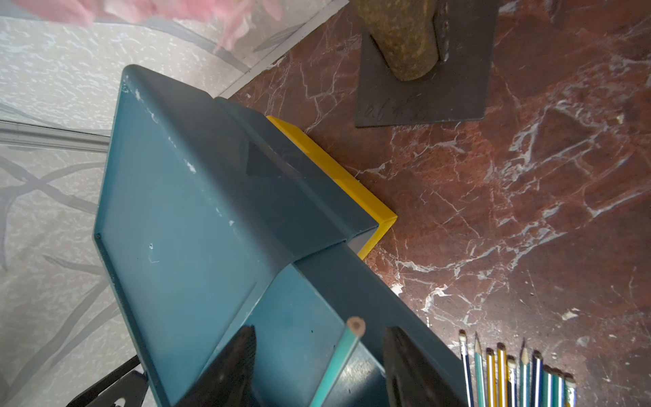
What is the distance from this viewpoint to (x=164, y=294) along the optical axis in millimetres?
172

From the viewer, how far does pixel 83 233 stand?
1.695ft

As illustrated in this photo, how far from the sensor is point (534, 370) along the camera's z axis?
22.6 cm

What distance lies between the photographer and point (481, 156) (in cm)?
24.3

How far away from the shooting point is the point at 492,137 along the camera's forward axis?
237 millimetres

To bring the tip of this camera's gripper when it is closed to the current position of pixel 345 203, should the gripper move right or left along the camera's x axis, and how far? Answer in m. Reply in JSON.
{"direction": "right", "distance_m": 0.025}

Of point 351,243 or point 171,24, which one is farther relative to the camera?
point 171,24

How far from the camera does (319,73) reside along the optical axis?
0.343 meters

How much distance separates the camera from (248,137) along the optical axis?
20.1 centimetres

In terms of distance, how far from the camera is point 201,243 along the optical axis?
0.454 feet

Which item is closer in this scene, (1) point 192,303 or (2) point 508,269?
(1) point 192,303

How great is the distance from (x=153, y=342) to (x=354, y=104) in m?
0.327

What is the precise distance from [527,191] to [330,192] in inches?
7.71

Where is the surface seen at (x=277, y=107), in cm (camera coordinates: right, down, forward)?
(-7.0, -15.5, 39.1)

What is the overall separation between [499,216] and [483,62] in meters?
0.149

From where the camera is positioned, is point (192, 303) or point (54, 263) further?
point (54, 263)

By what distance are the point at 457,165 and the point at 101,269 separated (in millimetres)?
735

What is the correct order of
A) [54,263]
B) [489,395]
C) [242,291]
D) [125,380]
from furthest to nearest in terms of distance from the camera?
[54,263] → [489,395] → [125,380] → [242,291]

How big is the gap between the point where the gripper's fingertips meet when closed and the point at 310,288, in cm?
2.1

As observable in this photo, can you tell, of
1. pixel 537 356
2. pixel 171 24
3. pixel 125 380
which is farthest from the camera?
pixel 171 24

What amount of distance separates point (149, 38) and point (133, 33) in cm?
1.9

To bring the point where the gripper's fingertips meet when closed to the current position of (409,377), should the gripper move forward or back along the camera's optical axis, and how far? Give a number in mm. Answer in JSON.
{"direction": "back", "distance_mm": 25}

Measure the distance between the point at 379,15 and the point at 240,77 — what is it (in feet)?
1.182

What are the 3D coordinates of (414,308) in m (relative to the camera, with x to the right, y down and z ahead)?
(0.121, 0.122, 0.289)

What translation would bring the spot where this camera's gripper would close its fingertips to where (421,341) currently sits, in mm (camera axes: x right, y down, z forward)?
(55, 17, 27)

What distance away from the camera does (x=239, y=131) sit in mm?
199

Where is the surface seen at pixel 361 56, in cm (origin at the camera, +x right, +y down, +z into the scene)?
(5.7, -18.4, 30.4)
